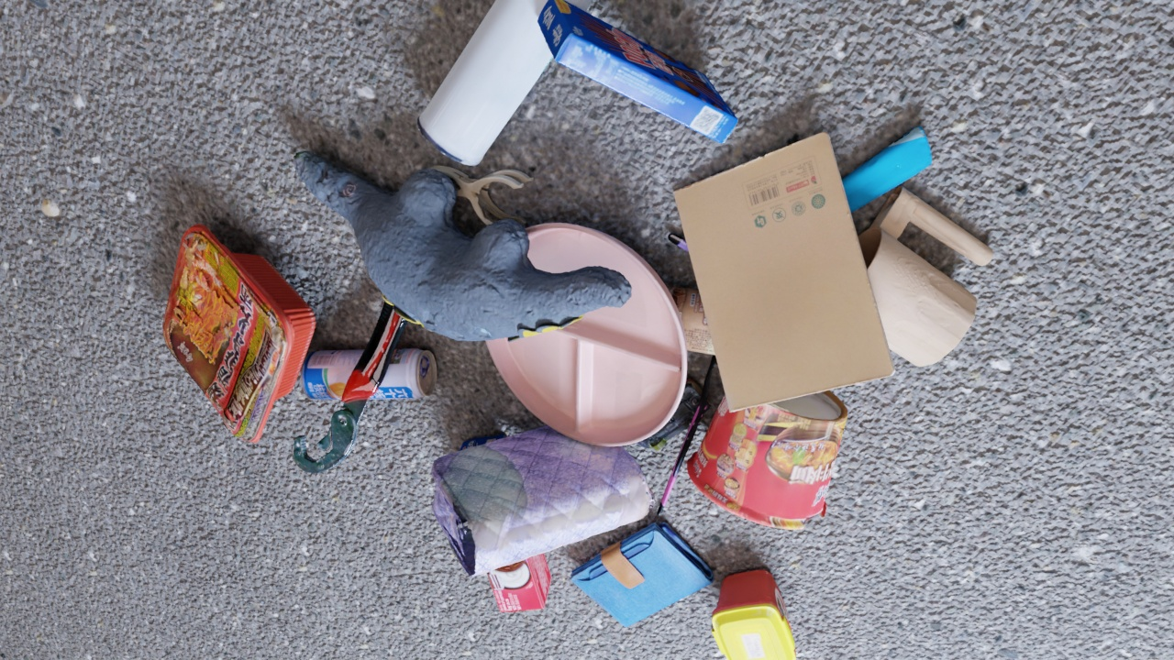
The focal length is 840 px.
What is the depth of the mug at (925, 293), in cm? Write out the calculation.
Edges: (858, 238), (974, 319)
Actual size ~ 12.3 cm
Size in pixels = sqrt((974 - 858)**2 + (319 - 238)**2) = 141 px
Distance from the camera = focal length * actual size / size in pixels = 840 * 12.3 / 141 = 73.3 cm
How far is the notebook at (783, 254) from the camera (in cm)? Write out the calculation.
Edges: (751, 160), (813, 393)
Actual size ~ 20.6 cm
Size in pixels = sqrt((813 - 751)**2 + (393 - 160)**2) = 241 px
Distance from the camera = focal length * actual size / size in pixels = 840 * 20.6 / 241 = 71.8 cm
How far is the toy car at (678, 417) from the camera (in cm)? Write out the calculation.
Edges: (701, 384), (653, 449)
Actual size ~ 8.2 cm
Size in pixels = sqrt((701 - 653)**2 + (449 - 384)**2) = 81 px
Distance from the camera = focal length * actual size / size in pixels = 840 * 8.2 / 81 = 85.0 cm
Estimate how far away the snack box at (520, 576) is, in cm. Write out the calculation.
Edges: (479, 436), (529, 610)
Actual size ~ 20.4 cm
Size in pixels = sqrt((529 - 479)**2 + (610 - 436)**2) = 181 px
Distance from the camera = focal length * actual size / size in pixels = 840 * 20.4 / 181 = 94.7 cm
